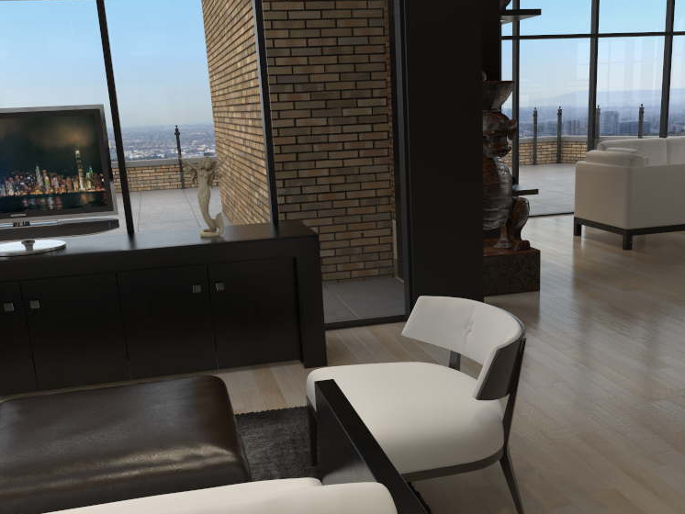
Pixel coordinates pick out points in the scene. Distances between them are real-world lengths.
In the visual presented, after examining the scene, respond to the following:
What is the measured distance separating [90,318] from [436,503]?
7.35 ft

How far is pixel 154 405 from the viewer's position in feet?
8.68

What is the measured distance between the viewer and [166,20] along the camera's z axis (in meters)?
4.79

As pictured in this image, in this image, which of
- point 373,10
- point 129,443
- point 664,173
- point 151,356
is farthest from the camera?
point 664,173

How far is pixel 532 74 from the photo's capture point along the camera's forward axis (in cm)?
952

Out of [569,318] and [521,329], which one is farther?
[569,318]

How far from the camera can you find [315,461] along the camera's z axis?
3.17m

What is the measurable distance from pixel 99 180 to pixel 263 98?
1108 millimetres

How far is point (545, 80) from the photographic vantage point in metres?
9.57

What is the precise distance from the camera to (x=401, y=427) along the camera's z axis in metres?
2.45

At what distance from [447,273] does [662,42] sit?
6095 millimetres

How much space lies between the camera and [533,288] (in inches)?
235

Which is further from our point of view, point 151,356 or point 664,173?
point 664,173

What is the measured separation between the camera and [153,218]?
494 cm

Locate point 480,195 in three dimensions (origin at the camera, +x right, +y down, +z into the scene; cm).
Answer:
(89, -40, 527)

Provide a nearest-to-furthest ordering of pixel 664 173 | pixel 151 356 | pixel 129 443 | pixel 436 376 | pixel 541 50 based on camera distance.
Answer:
pixel 129 443 → pixel 436 376 → pixel 151 356 → pixel 664 173 → pixel 541 50

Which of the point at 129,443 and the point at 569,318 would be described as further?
the point at 569,318

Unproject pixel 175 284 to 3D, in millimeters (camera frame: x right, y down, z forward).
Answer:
(-876, 151, 4324)

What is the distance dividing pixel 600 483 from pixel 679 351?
177cm

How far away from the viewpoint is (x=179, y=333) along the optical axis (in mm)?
4372

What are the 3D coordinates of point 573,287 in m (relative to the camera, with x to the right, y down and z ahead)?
(1.74, 0.23, 6.04)

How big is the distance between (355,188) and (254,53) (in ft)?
3.25

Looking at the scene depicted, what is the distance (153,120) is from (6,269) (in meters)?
1.29
